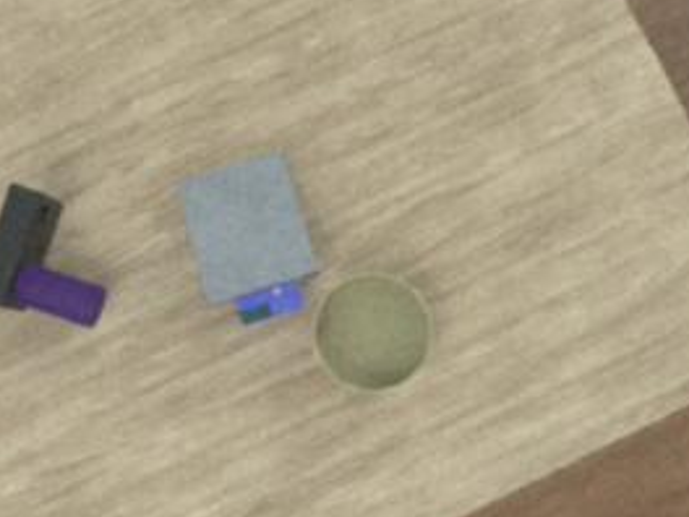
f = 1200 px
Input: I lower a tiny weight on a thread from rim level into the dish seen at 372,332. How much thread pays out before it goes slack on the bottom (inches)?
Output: About 1.5 inches.
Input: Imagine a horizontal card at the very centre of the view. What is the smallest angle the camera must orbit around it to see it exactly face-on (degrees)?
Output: About 5°.
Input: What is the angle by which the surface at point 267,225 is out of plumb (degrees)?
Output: About 72°.
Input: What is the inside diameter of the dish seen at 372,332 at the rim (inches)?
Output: About 3.8 inches.
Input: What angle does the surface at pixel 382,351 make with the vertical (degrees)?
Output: About 90°.
